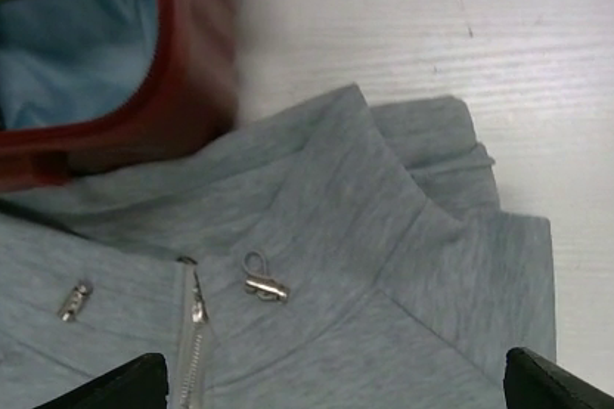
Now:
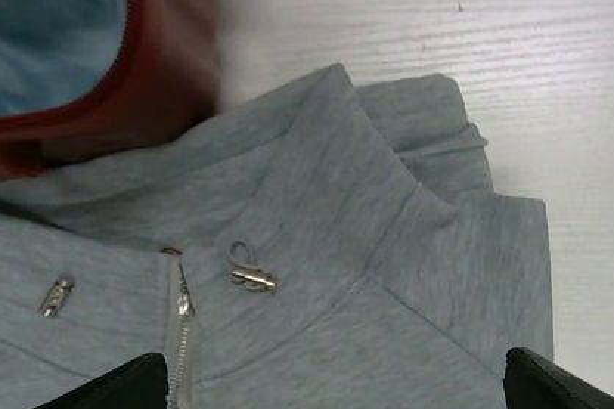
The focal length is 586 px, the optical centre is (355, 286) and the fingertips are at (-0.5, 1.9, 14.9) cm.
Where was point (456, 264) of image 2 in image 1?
[463, 279]
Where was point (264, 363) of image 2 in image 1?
[275, 371]
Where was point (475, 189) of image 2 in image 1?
[483, 207]
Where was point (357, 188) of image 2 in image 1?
[369, 203]
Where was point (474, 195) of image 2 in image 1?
[481, 212]
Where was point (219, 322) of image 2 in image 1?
[232, 330]
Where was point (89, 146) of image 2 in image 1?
[112, 158]
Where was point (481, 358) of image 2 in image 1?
[486, 369]
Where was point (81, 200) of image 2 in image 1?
[101, 209]
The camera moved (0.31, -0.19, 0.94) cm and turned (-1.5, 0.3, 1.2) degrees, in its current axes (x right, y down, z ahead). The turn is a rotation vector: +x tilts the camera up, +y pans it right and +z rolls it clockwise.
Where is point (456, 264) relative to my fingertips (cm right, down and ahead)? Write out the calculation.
Match in image 1: (463, 279)
Lens distortion: small
With the camera's turn undone = (463, 279) rotated by (1.5, -0.3, -1.2) degrees = (460, 261)
Parallax in x = 460 - 456 = 4 px, too small to triangulate
Estimated depth ≈ 28.0 cm
Right of the camera = (x - centre x) * depth / focal length = (456 - 355) * 28.0 / 586 = 4.8 cm
Down from the camera = (y - centre y) * depth / focal length = (264 - 286) * 28.0 / 586 = -1.1 cm
Offset = (right, down, depth) - fingertips = (4.8, -1.1, 28.0) - (-0.5, 1.9, 14.9) = (5.3, -3.0, 13.1) cm
Would the fingertips close on that exact spot? no
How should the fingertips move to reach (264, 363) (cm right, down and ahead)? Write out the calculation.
Match in image 1: (275, 371)
Lens distortion: small, but the parallax is too slight for a reliable depth
Estimated depth ≈ 29.3 cm
Right of the camera = (x - centre x) * depth / focal length = (264 - 355) * 29.3 / 586 = -4.6 cm
Down from the camera = (y - centre y) * depth / focal length = (363 - 286) * 29.3 / 586 = 3.8 cm
Offset = (right, down, depth) - fingertips = (-4.6, 3.8, 29.3) - (-0.5, 1.9, 14.9) = (-4.1, 1.9, 14.4) cm
Would the fingertips close on that exact spot? no
